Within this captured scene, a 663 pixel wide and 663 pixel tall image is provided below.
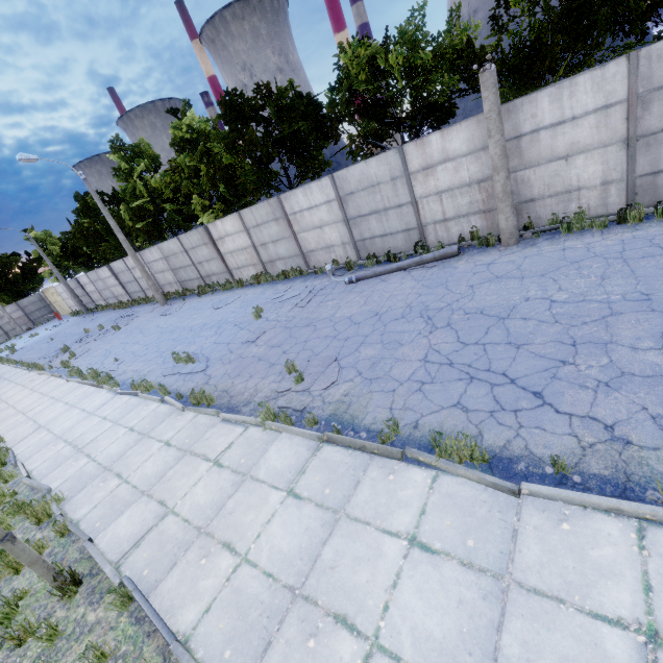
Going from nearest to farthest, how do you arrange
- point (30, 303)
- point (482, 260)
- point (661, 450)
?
point (661, 450) → point (482, 260) → point (30, 303)

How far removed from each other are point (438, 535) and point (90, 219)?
35013 mm

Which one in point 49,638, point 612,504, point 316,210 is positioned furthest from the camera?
point 316,210

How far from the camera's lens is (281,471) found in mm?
5472

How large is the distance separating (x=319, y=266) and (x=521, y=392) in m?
12.3

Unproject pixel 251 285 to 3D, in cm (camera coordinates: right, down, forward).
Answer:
(-446, -259, 1864)

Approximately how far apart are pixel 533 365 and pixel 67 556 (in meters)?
8.43

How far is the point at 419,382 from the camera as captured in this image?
6.22 metres

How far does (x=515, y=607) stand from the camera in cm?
301

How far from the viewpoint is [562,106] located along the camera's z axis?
875 cm

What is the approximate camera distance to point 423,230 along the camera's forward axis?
41.1ft

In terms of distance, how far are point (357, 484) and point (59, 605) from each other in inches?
183

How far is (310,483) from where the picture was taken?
16.7 ft

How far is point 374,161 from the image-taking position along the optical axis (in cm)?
1206

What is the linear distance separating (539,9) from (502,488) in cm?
7479

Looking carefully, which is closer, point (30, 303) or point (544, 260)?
point (544, 260)

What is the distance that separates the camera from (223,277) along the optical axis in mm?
20734

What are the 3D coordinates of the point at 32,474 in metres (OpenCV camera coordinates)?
(-7.67, 3.68, 8.57)

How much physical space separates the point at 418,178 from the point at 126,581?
12637 millimetres

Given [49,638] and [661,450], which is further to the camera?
[49,638]

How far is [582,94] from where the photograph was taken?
8439 mm

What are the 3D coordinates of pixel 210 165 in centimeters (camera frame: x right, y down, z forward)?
(-741, -1014, 2034)
